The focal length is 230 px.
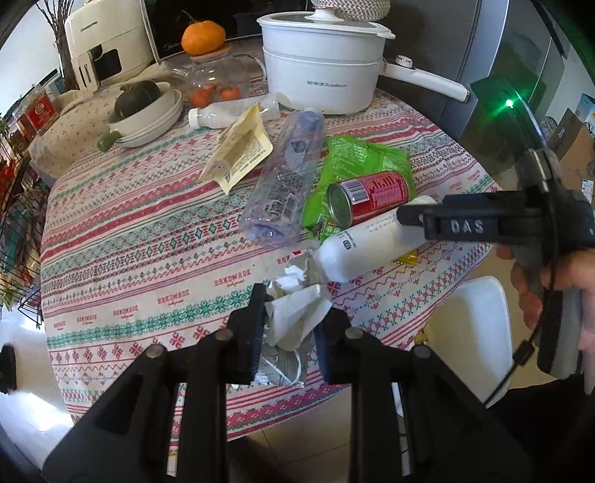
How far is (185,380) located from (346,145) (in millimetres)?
309

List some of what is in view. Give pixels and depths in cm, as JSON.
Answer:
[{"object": "round table", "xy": [123, 238], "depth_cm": 25.5}]

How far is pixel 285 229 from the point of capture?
0.22 m

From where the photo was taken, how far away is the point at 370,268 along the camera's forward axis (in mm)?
207

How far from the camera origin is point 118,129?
0.30 meters

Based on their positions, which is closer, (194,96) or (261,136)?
(261,136)

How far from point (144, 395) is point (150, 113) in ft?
1.39

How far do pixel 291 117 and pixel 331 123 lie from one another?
0.319 ft

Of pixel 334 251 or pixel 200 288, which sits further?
pixel 200 288

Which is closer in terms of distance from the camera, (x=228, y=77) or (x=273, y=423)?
(x=273, y=423)

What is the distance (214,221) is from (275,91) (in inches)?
10.72

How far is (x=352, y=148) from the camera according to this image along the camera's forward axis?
286 mm

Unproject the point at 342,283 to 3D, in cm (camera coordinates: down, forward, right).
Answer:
(5.1, 23.0, 5.7)

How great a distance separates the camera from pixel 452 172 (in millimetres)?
299

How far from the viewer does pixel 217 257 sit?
244mm

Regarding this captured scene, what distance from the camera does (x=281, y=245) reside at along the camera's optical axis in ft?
0.83

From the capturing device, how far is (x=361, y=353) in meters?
0.07

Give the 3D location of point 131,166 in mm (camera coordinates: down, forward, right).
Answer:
(-122, 328, -282)
